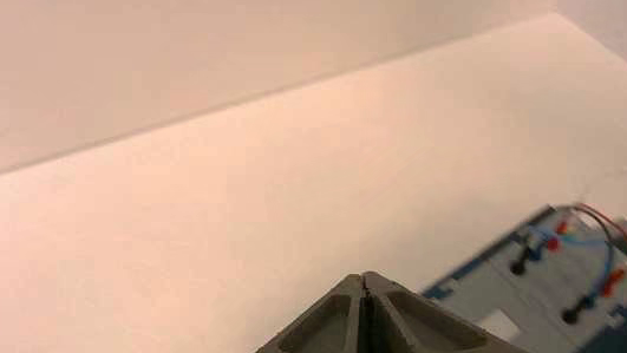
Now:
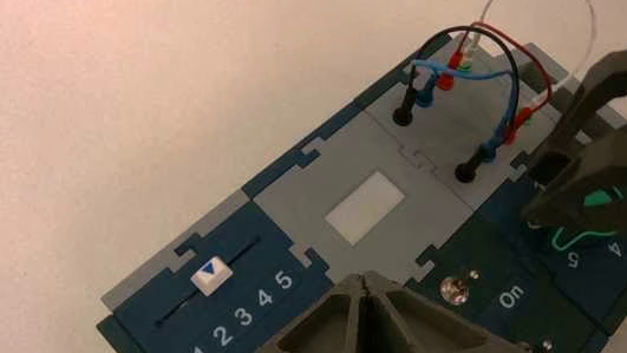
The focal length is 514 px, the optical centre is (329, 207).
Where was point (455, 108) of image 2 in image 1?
[561, 265]
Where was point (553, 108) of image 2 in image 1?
out of view
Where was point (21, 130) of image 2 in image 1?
[223, 256]
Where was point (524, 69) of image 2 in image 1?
[617, 238]
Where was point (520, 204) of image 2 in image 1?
[619, 348]
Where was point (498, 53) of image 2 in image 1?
[595, 226]
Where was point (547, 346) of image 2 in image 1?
out of view
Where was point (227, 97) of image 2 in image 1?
[373, 244]
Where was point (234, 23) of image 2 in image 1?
[380, 189]
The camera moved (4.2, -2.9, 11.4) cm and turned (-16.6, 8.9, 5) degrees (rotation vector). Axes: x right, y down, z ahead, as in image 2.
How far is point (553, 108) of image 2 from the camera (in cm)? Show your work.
Same point in image 1: out of view, so can't triangulate
Estimated depth ≈ 36.5 cm
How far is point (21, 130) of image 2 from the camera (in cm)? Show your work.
Same point in image 1: (223, 256)
Lens distortion: small
With the camera's turn undone = (223, 256) rotated by (16.6, -8.9, -5) degrees = (132, 118)
Shift in x = 132 − 21 = 111 px
Pixels from centre = 132 − 329 = -197 px
Depth = (focal length × move right − pixels from centre × move ahead) ÷ shift = (514 × 4.2 − (-197) × 11.4) ÷ 111 = (2158.8 − (-2245.8)) ÷ 111 = 4404.6 ÷ 111 = 39.7 cm
